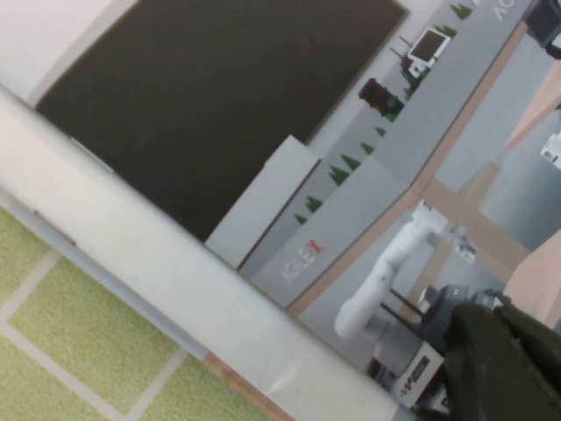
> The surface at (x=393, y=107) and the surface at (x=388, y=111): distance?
0.2 cm
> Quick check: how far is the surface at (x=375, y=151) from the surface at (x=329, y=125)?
1.5 cm
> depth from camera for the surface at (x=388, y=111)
14.9 cm
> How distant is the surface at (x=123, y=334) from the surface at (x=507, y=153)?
11.8 cm
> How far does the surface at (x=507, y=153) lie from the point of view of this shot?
14.8 cm
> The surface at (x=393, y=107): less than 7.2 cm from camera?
No
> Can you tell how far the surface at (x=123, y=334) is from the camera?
14.7 cm
